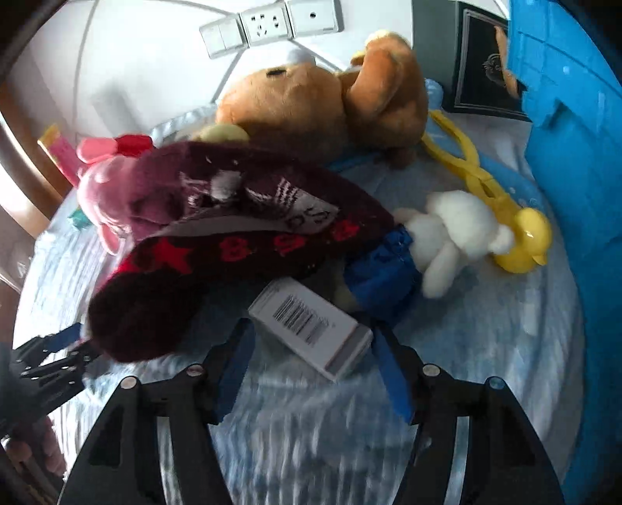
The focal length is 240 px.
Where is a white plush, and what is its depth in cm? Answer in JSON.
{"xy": [455, 232], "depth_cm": 11.5}
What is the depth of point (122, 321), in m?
0.093
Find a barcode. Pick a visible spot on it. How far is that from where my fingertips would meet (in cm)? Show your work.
Where the fingertips would meet: pixel (312, 328), depth ≈ 12.9 cm
Barcode: pixel (311, 330), depth ≈ 11.4 cm
Forward = object depth − fingertip depth = 11.4 − 12.9 = -1.5 cm
Right of the fingertips ≈ -0.1 cm
Down from the fingertips ≈ -0.3 cm
Total distance = √(forward² + right² + down²) = √((-1.5)² + (-0.1)² + (-0.3)²) = 1.5 cm
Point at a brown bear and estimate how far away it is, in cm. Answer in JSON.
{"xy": [322, 101], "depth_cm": 12.6}
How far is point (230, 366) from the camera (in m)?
0.083
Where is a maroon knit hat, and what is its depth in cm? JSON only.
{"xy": [233, 232], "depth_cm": 12.0}
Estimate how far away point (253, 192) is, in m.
0.118
